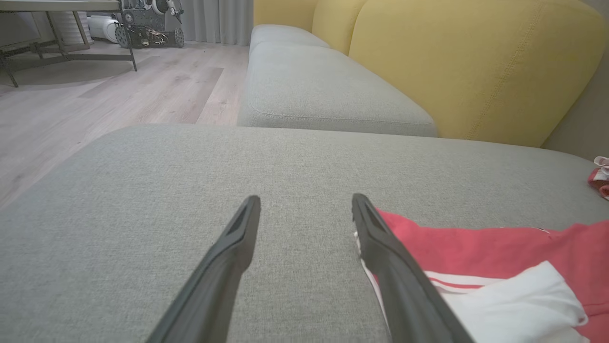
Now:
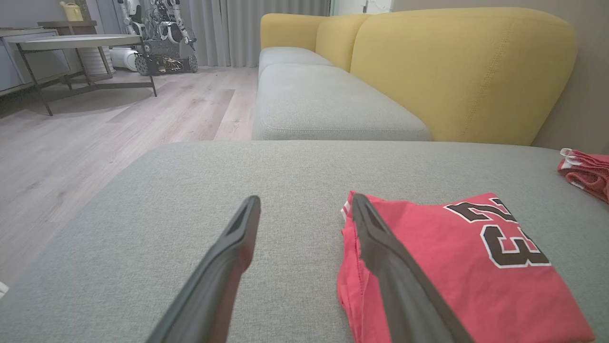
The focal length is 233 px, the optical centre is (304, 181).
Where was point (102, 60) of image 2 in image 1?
[78, 29]
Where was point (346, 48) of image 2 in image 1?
[345, 30]
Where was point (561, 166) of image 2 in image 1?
[594, 176]
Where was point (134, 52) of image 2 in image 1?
[114, 21]
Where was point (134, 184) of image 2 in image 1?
[72, 180]
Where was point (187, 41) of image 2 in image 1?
[173, 12]
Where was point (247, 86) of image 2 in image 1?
[237, 66]
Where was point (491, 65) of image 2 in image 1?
[514, 55]
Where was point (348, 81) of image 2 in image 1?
[347, 65]
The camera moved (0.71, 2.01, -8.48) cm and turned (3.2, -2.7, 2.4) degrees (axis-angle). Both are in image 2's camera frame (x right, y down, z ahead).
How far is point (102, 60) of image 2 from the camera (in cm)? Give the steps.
Match in image 1: (78, 29)
Lens distortion: too large to triangulate
Depth by eye: about 239.0 cm
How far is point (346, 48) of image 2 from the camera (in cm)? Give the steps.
Match in image 1: (345, 30)
Lens distortion: small
With the camera's turn undone = (345, 30) rotated by (-3.2, 2.7, -2.4) degrees = (349, 45)
Parallax in x = 349 - 346 = 3 px, too small to triangulate
Depth by eye: about 162.0 cm
